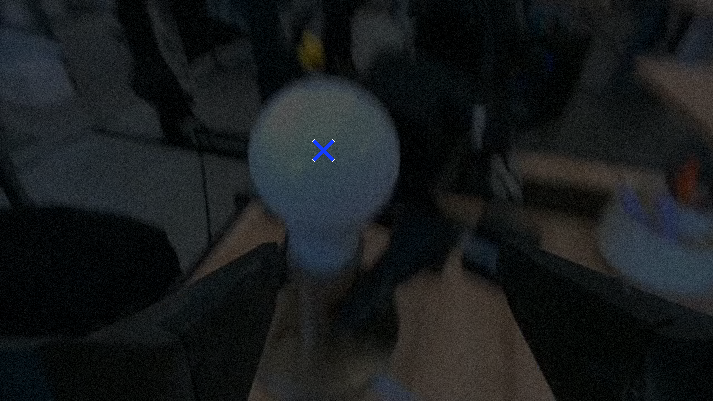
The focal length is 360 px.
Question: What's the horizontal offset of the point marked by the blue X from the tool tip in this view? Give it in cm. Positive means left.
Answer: 2.2

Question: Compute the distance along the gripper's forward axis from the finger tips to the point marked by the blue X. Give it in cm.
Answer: 3.5

